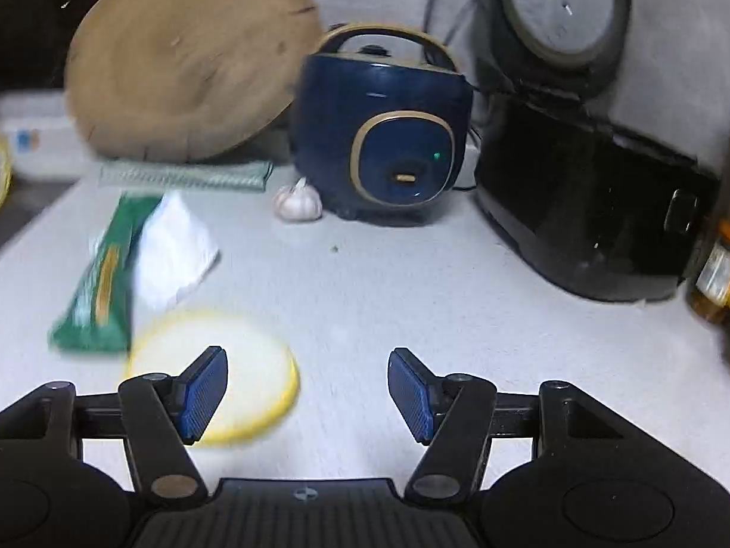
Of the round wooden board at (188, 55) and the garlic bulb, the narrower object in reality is the garlic bulb.
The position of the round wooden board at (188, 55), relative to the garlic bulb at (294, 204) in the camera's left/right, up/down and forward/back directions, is 6.1 inches to the left, 8.9 inches up and 3.2 inches forward.
